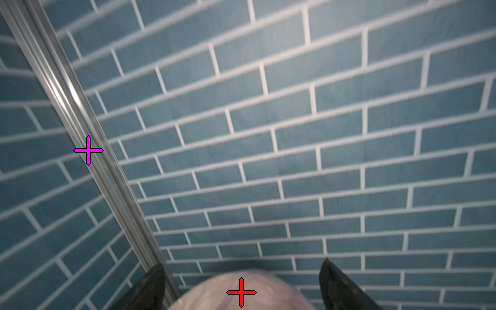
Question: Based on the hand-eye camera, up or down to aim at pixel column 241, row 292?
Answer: Down

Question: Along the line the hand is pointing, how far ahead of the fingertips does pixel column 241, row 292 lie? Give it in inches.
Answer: 4.7 inches

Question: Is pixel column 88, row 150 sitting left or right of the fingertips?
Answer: Left

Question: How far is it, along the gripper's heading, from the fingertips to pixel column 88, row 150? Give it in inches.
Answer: 9.4 inches

